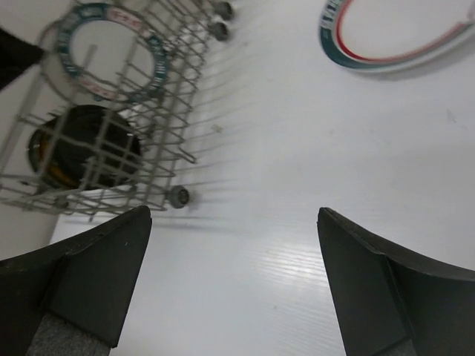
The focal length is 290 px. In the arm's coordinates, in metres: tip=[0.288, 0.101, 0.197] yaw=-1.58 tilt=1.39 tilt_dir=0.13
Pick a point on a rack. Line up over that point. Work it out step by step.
Rack: pixel (159, 126)
Spot straight below the gripper: (357, 264)
Gap right in the picture ≈ -0.304 m
Gap up in the picture ≈ 0.275 m
Picture right, in the arm's axes = (cos(yaw), sin(yaw)) = (cos(-1.58), sin(-1.58)) = (-0.009, -1.000)
Picture up, in the arm's axes = (-sin(yaw), cos(yaw)) = (1.000, -0.009)
Move = gap right * picture right + gap up * picture up = -0.304 * (-0.009, -1.000) + 0.275 * (1.000, -0.009) = (0.278, 0.302) m
Target = tip + move = (0.288, 0.101) + (0.278, 0.302) = (0.566, 0.403) m
Distance to move = sqrt(0.278^2 + 0.302^2) = 0.410 m
Lined up before moving (within 0.02 m)? 0.410 >= 0.02, so no
